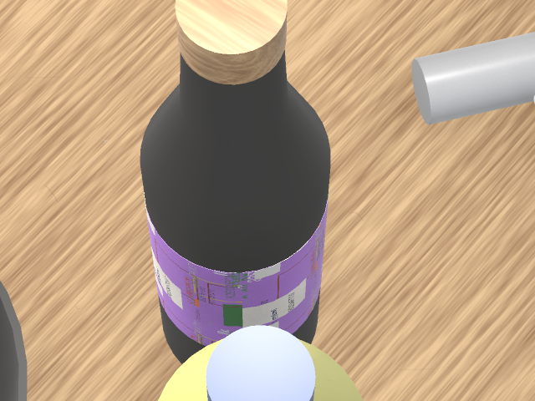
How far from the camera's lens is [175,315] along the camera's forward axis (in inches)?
25.13

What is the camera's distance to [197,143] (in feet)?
1.740

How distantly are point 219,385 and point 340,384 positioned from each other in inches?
2.29

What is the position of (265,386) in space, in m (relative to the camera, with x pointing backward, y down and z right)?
(-0.494, 0.051, -0.001)

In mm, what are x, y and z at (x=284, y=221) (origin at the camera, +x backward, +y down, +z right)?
(-555, 7, 5)

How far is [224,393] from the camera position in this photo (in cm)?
49.4

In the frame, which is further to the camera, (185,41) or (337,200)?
(337,200)

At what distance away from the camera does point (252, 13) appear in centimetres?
48.3

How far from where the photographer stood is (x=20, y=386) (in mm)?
633

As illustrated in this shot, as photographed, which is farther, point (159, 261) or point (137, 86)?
point (137, 86)

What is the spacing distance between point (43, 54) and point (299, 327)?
0.173 m

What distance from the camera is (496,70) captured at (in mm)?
709

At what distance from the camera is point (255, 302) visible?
60.3cm

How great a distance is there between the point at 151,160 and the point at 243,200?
0.034 m

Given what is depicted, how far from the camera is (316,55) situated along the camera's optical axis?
0.741 meters

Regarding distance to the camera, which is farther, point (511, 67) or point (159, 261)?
point (511, 67)

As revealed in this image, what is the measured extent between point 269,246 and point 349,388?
0.052 m
